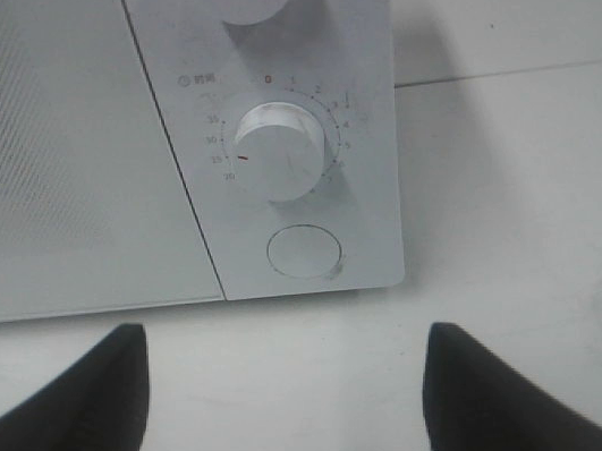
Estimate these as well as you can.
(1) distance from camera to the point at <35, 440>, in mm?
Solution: 73
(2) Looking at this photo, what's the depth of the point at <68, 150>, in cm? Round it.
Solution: 24
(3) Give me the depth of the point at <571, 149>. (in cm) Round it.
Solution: 36
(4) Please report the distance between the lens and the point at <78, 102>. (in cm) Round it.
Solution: 22
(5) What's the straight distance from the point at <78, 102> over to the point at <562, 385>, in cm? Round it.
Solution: 23
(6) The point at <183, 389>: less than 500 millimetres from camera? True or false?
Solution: true
